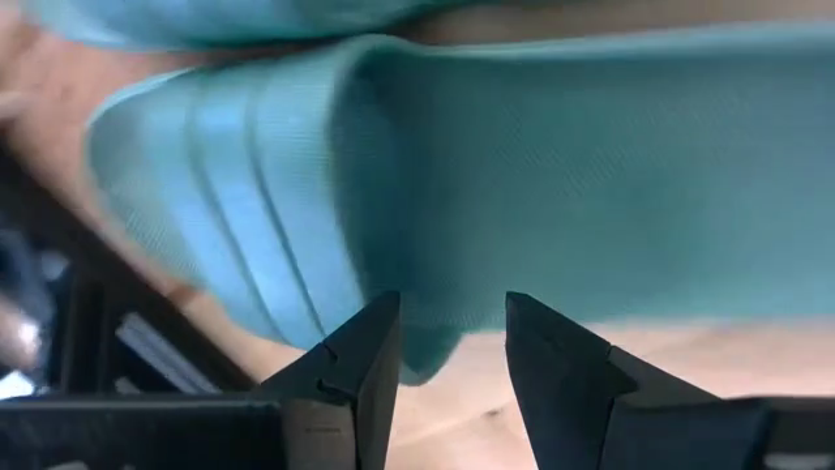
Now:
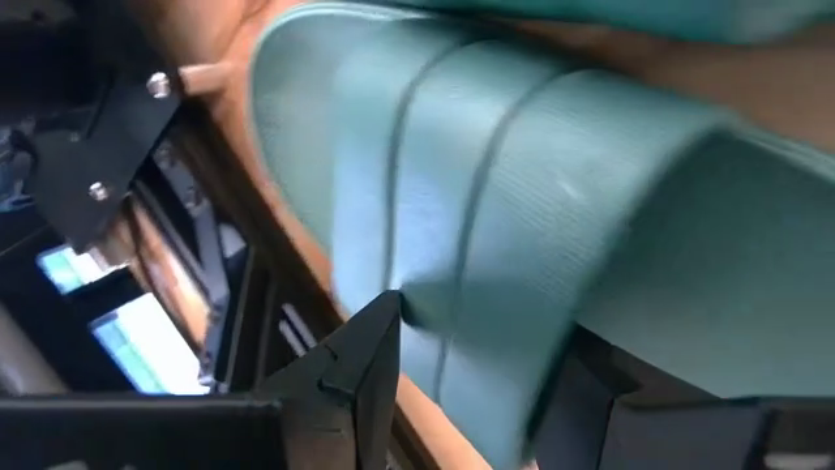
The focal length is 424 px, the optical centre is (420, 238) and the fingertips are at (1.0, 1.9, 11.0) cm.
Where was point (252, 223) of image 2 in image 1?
[78, 247]
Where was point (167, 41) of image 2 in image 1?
out of view
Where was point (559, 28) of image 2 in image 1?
[265, 48]
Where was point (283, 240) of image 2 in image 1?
[113, 256]
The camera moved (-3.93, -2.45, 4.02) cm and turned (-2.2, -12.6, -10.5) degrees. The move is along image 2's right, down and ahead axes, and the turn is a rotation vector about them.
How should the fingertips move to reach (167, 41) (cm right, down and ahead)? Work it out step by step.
In image 1: out of view, so can't triangulate
Estimated depth ≈ 19.3 cm
Right of the camera ≈ -11.7 cm
Down from the camera ≈ -9.1 cm
From the fingertips = (right, down, depth) - fingertips = (-11.7, -9.1, 19.3) - (1.0, 1.9, 11.0) = (-12.7, -11.0, 8.3) cm
Between the fingers? no
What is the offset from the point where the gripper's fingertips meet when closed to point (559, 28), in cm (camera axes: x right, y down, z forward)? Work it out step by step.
In image 1: (265, 48)
Lens distortion: small
Without the rotation = (265, 48) rotated by (2.2, 12.6, 10.5) degrees = (399, 21)
Shift in x = 399 - 559 = -160 px
Pixels from centre = 399 - 420 = -21 px
Depth = (focal length · move right - pixels from centre · move ahead) / shift = (424 · (-3.93) - (-21) · 4.02) / (-160) = (-1666.32 - (-84.42)) / (-160) = -1581.9 / (-160) = 9.9 cm
Right of the camera = (x - centre x) · depth / focal length = (559 - 420) · 9.9 / 424 = 3.2 cm
Down from the camera = (y - centre y) · depth / focal length = (28 - 238) · 9.9 / 424 = -4.9 cm
From the fingertips = (right, down, depth) - fingertips = (3.2, -4.9, 9.9) - (1.0, 1.9, 11.0) = (2.2, -6.8, -1.1) cm
Between the fingers? no
